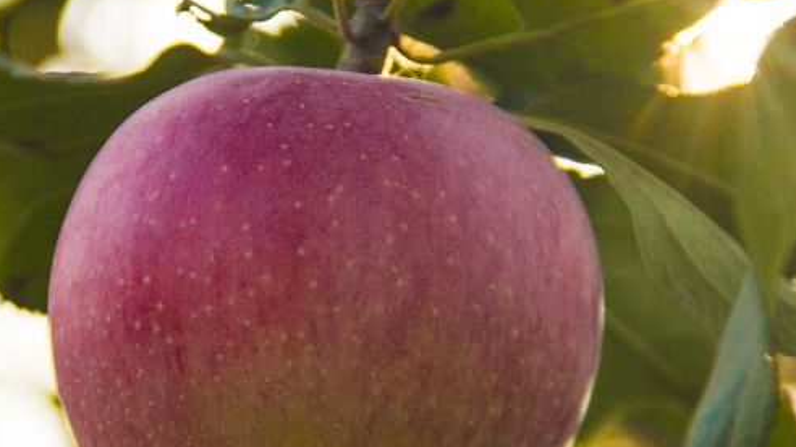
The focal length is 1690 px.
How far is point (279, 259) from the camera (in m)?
0.229
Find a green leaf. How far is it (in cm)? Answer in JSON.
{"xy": [725, 266], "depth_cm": 24.6}
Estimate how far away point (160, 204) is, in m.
0.238
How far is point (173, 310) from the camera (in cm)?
23.4
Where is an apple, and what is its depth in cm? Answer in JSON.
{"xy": [322, 332], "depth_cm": 22.7}
